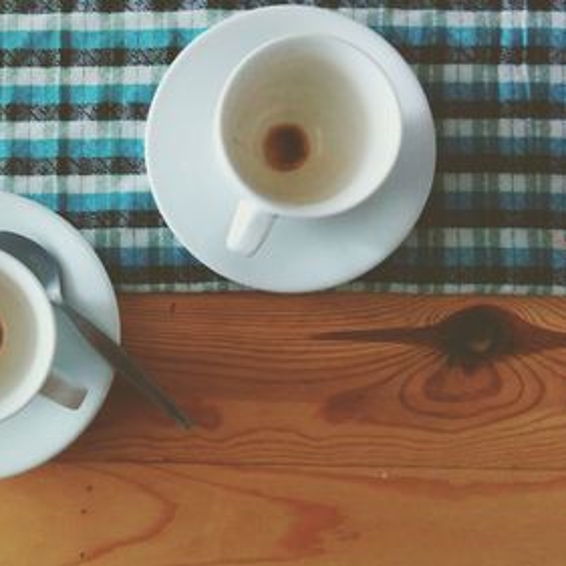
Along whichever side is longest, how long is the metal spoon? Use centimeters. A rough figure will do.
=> 13 centimetres.
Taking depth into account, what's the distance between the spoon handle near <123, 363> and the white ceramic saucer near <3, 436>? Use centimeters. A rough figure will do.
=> 7 centimetres.
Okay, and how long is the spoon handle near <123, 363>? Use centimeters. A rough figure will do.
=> 9 centimetres.
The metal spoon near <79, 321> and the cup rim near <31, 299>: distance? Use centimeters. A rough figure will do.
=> 3 centimetres.
